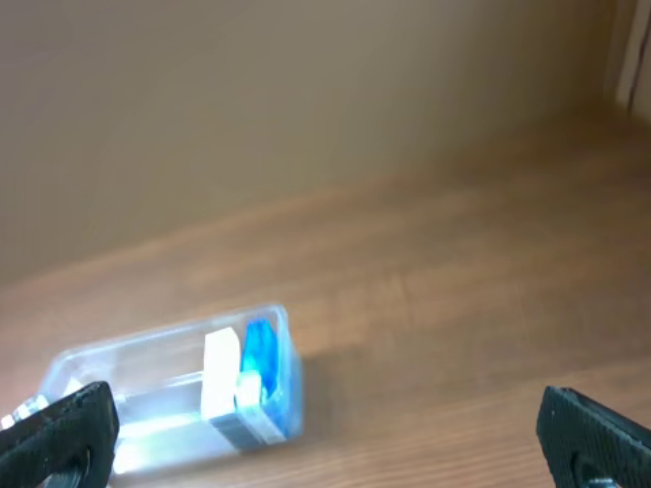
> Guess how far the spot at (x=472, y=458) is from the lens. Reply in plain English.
The spot at (x=472, y=458) is at a depth of 43.2 centimetres.
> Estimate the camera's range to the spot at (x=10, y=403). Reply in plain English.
From the lens, the spot at (x=10, y=403) is about 69.2 centimetres away.
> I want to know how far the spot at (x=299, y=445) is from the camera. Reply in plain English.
The spot at (x=299, y=445) appears at a camera distance of 49.8 centimetres.
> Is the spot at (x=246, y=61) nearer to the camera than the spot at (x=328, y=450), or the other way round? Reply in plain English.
Looking at the spot at (x=328, y=450) and the spot at (x=246, y=61), what sits nearer the lens is the spot at (x=328, y=450).
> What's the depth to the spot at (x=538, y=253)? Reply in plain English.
The camera's distance to the spot at (x=538, y=253) comes out to 59.5 centimetres.
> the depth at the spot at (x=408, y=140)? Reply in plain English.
In this image, the depth of the spot at (x=408, y=140) is roughly 82.9 centimetres.
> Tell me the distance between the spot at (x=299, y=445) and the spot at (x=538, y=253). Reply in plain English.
A straight line from the spot at (x=299, y=445) to the spot at (x=538, y=253) would be 39.8 centimetres long.
